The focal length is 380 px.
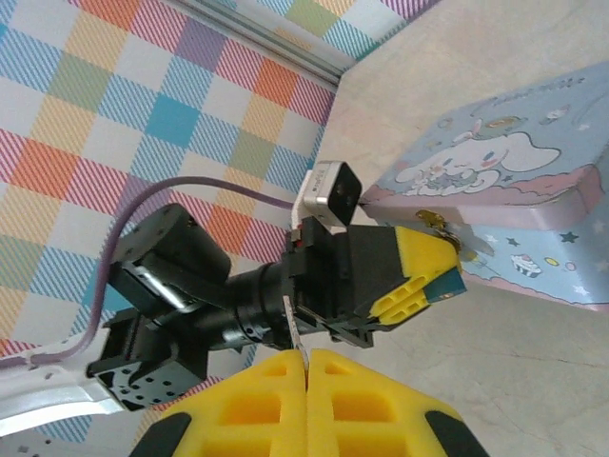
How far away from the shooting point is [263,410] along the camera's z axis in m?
0.074

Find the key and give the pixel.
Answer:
(294,331)

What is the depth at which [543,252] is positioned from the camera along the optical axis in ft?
0.608

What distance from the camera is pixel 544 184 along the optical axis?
0.564 ft

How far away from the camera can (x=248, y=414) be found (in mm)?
74

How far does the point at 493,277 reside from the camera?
23.7 centimetres

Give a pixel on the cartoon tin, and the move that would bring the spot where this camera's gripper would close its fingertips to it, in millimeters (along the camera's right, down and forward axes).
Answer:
(514, 181), offset (107, -60, 96)

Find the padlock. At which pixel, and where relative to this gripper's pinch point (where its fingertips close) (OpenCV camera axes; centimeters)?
(431, 218), offset (8.1, -4.2, 14.3)

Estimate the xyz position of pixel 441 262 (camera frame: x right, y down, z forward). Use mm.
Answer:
(84, 19, 222)

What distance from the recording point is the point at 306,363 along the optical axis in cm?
8.3

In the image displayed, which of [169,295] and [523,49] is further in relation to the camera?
[523,49]

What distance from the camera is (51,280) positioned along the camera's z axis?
0.676 metres

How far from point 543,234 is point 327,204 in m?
0.139

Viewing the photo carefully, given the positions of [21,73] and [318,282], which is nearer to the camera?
[318,282]

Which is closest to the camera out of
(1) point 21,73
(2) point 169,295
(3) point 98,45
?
(2) point 169,295

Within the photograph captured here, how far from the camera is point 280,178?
84.9 centimetres

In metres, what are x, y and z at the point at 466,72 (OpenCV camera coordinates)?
(0.197, -0.185, 0.438)

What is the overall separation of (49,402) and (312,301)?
0.232 m

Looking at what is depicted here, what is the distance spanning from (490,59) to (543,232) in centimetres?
31.5

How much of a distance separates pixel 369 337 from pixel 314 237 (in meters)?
0.090
